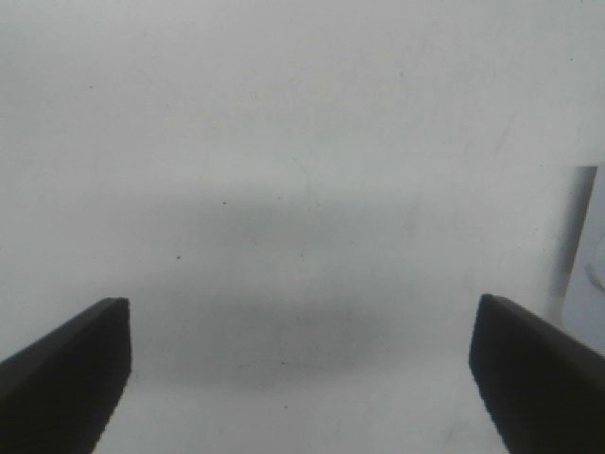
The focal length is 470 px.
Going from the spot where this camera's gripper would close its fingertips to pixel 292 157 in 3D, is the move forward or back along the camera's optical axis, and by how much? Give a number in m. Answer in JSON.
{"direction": "forward", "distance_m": 0.101}

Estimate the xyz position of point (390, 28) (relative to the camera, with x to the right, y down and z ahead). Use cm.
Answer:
(4.1, -8.2, 21.8)

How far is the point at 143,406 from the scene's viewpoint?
0.760 ft

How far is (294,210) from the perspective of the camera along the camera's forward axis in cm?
22.7

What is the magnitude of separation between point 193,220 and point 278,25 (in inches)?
3.74

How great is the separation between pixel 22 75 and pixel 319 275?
15.6cm

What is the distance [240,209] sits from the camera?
8.70 inches

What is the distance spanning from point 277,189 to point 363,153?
0.149ft

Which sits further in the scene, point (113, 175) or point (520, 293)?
point (520, 293)

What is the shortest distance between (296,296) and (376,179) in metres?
0.071

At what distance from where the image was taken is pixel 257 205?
0.729ft

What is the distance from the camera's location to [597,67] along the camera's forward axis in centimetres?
24.9

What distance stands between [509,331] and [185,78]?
0.161 metres

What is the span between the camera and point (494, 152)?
246 millimetres

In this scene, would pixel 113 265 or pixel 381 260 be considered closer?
pixel 113 265

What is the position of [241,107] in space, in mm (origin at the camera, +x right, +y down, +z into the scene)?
(-27, -45, 210)

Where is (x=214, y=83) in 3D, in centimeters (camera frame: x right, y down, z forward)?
(-3.8, -5.4, 20.6)

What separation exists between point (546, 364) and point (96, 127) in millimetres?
183

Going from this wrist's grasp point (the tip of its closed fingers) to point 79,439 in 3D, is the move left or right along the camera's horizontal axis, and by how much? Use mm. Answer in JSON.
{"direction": "left", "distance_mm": 44}

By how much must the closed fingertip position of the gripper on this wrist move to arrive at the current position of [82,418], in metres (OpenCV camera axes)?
(-0.044, 0.011, -0.025)

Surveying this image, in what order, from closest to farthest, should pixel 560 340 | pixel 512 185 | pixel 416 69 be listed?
pixel 560 340 < pixel 416 69 < pixel 512 185

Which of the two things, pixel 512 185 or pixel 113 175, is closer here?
pixel 113 175

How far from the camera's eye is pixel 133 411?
23.1 centimetres

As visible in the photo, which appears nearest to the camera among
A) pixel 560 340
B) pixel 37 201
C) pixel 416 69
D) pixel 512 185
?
pixel 560 340

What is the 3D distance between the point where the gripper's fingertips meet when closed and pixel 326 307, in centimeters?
12.5

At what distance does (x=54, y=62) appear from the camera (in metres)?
0.192

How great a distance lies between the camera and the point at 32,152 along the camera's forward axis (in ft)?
0.645
